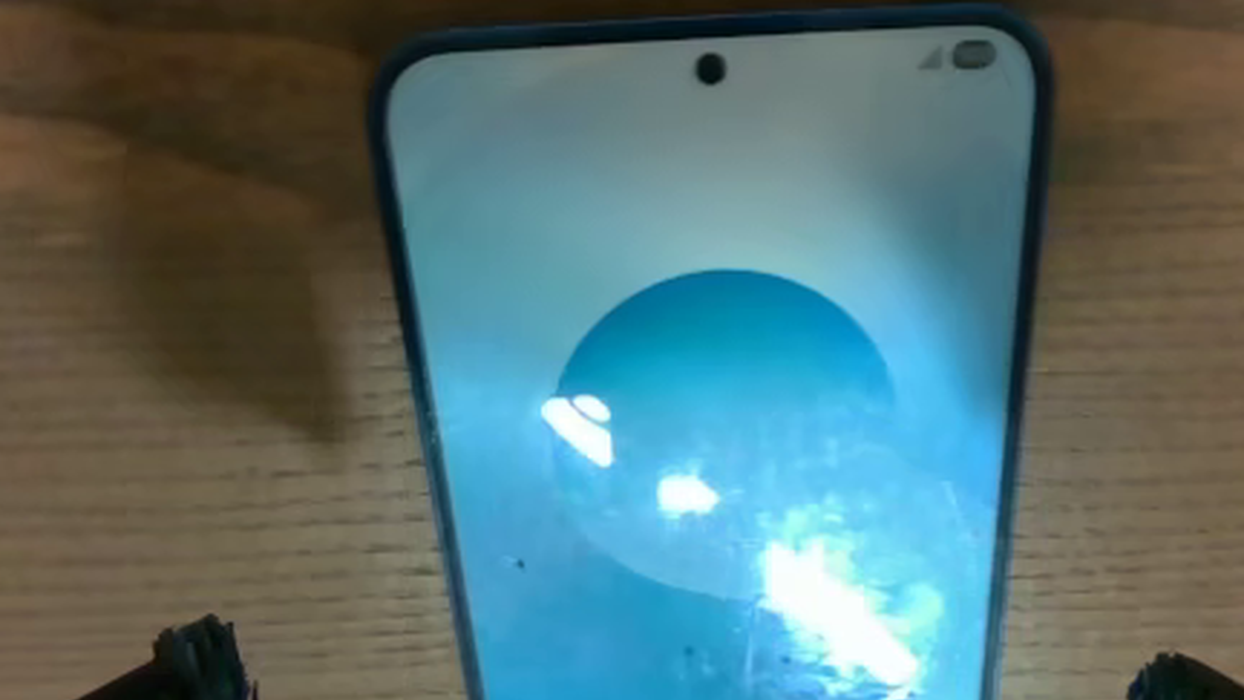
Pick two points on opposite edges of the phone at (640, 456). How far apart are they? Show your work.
Real span ≈ 7.5 cm
Edge pixels: (426, 461), (1014, 448)
Apparent span = √((1014 - 426)² + (461 - 448)²) = 588 px
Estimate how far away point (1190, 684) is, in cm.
8.6
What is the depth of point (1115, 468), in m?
0.132
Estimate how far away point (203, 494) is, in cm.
12.7
